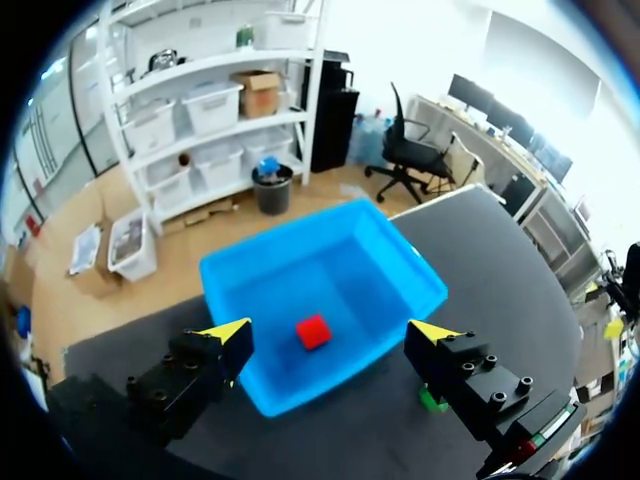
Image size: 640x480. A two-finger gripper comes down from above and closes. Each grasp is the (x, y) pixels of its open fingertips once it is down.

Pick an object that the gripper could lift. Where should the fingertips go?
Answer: [[291, 344], [332, 326]]

